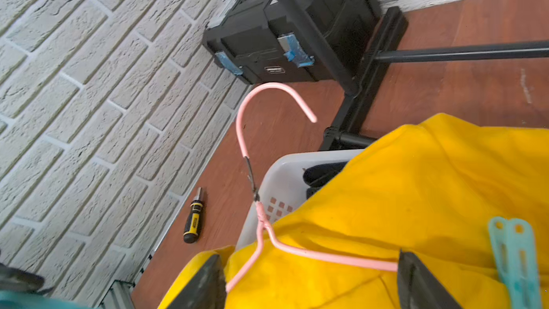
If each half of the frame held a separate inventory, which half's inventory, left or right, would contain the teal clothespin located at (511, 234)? Right
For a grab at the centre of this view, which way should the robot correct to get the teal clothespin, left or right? Right
